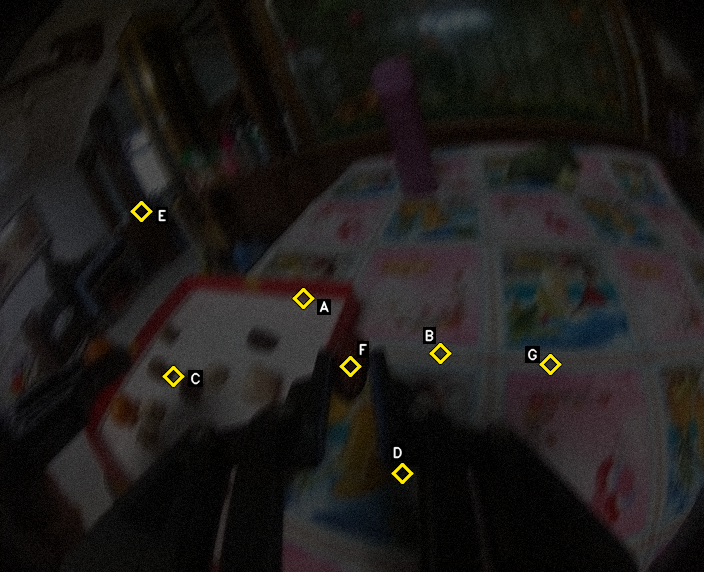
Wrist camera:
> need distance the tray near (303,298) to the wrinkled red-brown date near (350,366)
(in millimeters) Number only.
166
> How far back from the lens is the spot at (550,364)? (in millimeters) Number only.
150
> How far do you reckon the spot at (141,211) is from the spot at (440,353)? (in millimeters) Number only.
3895
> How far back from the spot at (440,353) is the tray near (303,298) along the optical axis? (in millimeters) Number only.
79
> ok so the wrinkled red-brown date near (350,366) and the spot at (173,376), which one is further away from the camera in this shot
spot at (173,376)
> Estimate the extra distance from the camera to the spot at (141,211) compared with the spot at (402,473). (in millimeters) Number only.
2548
